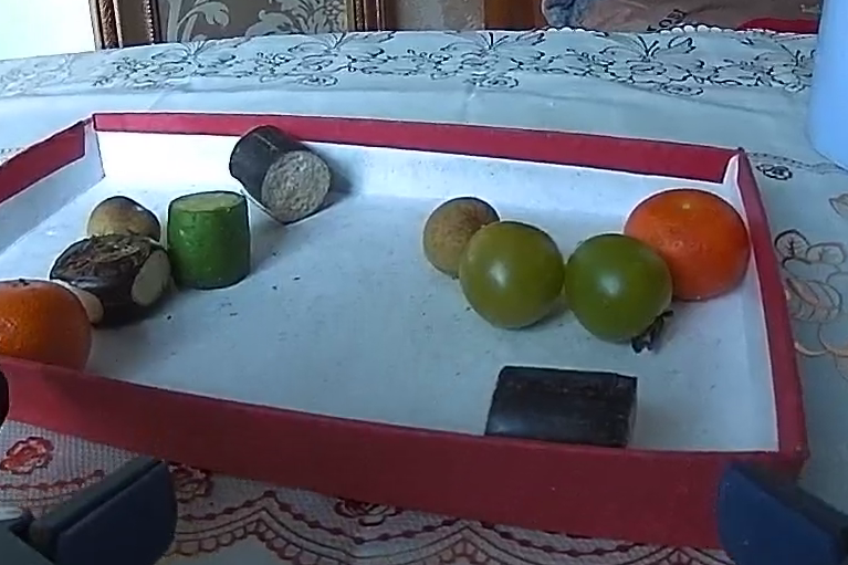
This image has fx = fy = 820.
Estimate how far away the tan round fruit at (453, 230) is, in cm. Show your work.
Actual span ~ 2.9 cm
Edges: (430, 263), (477, 198)
Span in pixels = sqrt((477 - 430)**2 + (263 - 198)**2) = 80 px
Distance = focal length * actual span / span in pixels = 820 * 2.9 / 80 = 29.7 cm
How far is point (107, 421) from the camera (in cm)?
21.1
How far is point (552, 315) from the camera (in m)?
0.27
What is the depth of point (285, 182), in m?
0.33
